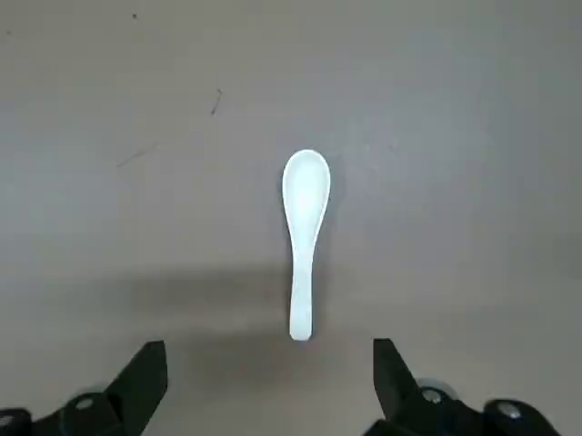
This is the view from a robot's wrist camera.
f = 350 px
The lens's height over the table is 27.8 cm.
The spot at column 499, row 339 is 0.0 cm above the table.
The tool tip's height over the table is 12.2 cm.
